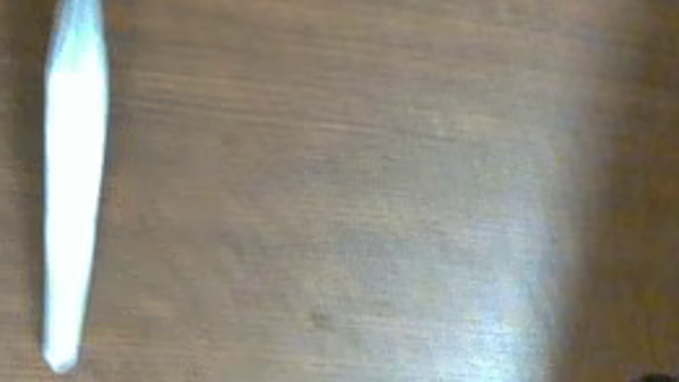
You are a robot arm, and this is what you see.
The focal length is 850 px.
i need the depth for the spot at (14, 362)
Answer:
0.185 meters
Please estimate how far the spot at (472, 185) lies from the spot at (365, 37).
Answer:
0.043 meters
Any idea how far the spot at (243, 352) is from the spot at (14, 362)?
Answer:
0.052 meters
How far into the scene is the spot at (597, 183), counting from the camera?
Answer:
0.204 meters
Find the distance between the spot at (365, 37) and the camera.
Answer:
0.180 meters
